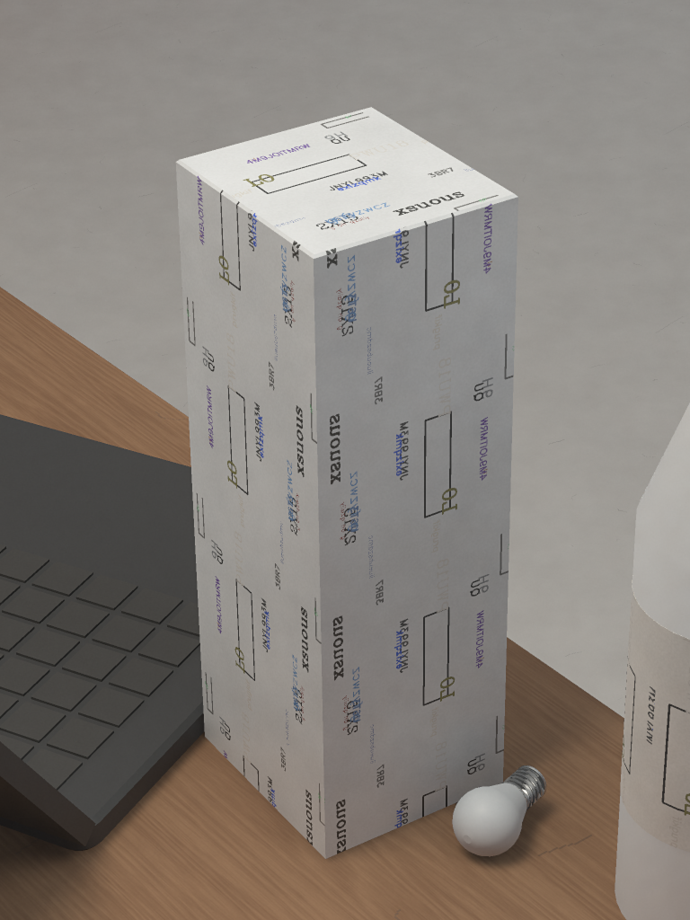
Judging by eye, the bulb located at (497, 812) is 31 inches from the camera.
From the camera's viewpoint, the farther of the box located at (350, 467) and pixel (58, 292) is pixel (58, 292).
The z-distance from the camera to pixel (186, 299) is 30 inches.
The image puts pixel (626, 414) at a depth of 94 inches.
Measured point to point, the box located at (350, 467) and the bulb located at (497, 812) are 5 inches apart.
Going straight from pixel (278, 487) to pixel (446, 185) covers 4 inches.
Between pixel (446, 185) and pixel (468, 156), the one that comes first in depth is pixel (446, 185).
